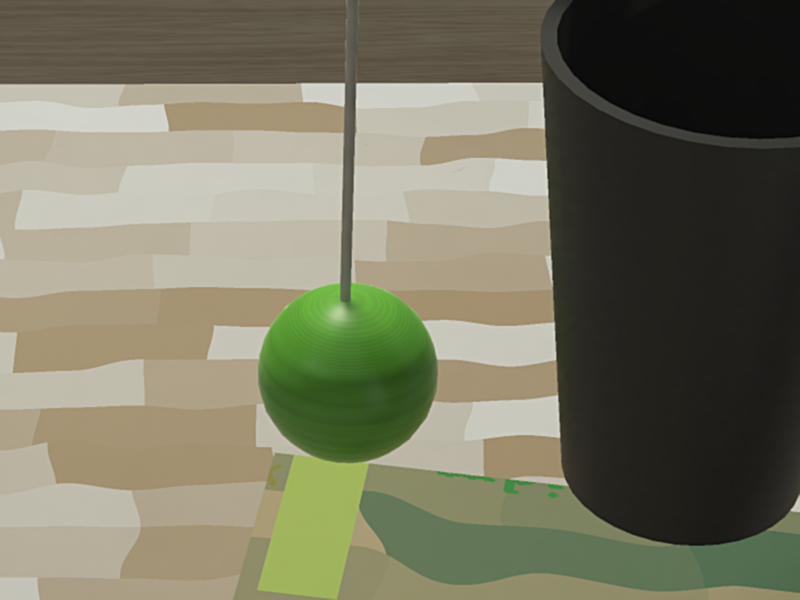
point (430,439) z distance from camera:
73.4 centimeters.
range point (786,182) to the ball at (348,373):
13.1 centimeters.
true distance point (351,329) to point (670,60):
9.4 centimeters.
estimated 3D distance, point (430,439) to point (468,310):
6.5 centimeters.
